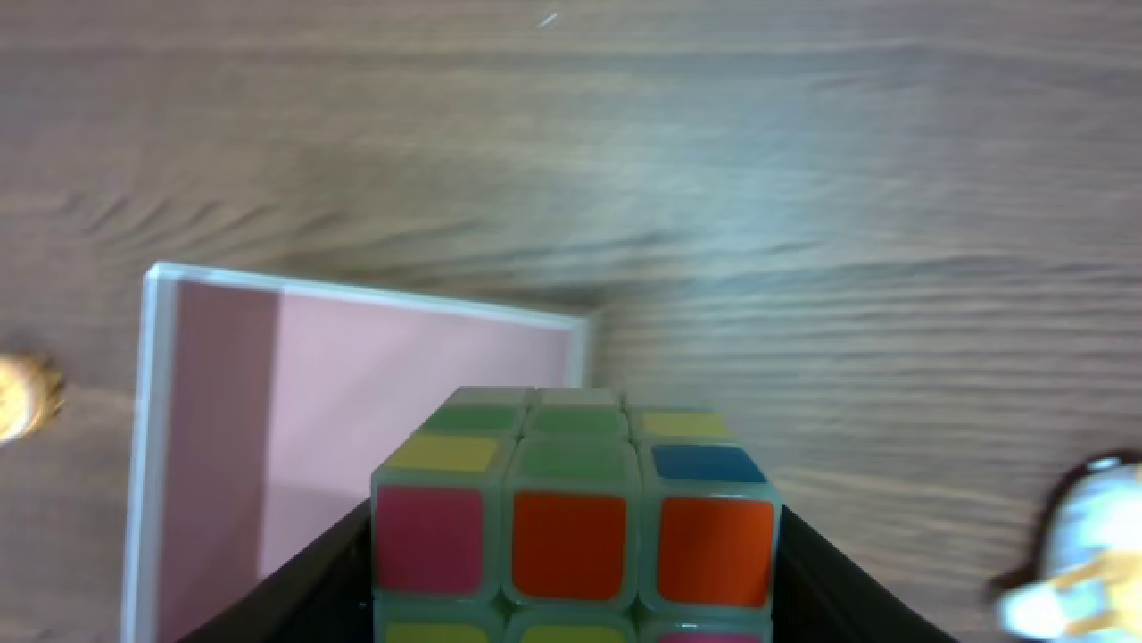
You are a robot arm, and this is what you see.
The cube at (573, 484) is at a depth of 7.8 cm.
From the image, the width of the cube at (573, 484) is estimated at 1.7 cm.
